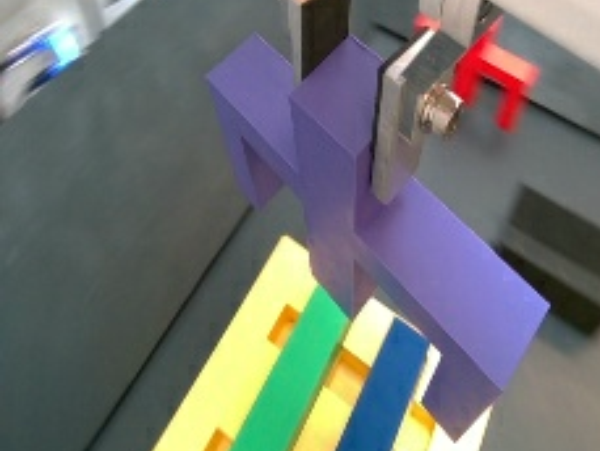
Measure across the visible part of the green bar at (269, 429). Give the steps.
Physical span ≈ 3.9 cm
Edge pixels: (247, 417), (293, 442)
Apparent span = √((293 − 247)² + (442 − 417)²) = 52 px
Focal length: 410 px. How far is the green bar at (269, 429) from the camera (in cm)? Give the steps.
Depth = focal length × physical span / apparent span = 410 × 3.9 / 52 = 30.8 cm
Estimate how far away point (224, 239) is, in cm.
48.1
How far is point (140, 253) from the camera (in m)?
0.419
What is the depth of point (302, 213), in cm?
50.9
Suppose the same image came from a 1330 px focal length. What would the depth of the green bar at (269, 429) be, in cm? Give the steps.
Depth = focal length × physical span / apparent span = 1330 × 3.9 / 52 = 99.8 cm
